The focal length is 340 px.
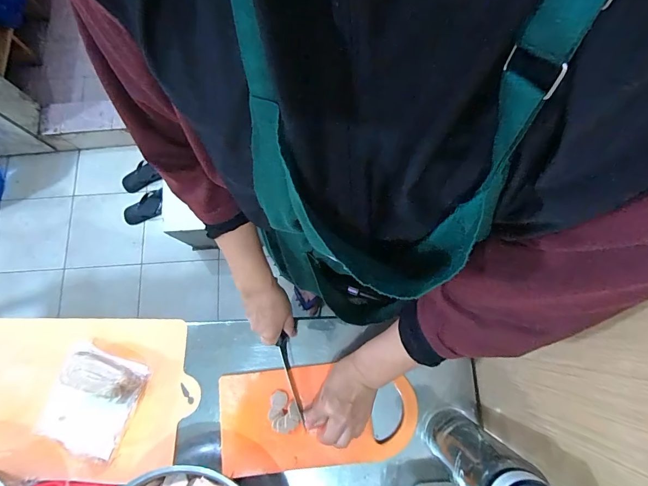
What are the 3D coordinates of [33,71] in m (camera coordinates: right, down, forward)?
(-1.214, -0.715, 1.413)

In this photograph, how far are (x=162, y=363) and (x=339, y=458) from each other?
0.315 m

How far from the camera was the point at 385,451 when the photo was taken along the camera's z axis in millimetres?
515

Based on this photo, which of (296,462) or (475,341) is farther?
(296,462)

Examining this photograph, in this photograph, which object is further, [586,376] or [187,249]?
[187,249]

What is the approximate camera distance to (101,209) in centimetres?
137.3

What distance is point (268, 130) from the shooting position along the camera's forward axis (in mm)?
222

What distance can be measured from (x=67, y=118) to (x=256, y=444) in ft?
4.690

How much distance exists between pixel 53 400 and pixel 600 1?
712 mm

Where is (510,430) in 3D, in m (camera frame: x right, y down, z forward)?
(0.246, 0.249, 0.459)

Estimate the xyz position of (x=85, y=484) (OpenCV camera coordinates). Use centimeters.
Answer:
(-34.9, 35.2, 50.2)

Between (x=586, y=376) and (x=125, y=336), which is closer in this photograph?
(x=586, y=376)

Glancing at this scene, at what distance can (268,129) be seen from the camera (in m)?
0.221

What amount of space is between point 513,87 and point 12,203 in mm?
1785

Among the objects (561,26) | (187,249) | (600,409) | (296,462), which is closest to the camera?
(561,26)

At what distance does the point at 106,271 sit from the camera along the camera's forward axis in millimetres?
1297

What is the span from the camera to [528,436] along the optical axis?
0.423 m

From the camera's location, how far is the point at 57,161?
1.416m

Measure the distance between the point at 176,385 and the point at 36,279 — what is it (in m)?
1.105

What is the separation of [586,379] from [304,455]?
387 millimetres

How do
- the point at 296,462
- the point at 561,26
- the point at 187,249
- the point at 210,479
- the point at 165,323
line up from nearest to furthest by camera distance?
1. the point at 561,26
2. the point at 210,479
3. the point at 296,462
4. the point at 165,323
5. the point at 187,249

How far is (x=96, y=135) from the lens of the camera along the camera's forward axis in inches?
56.31

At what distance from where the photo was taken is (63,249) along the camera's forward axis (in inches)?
51.70
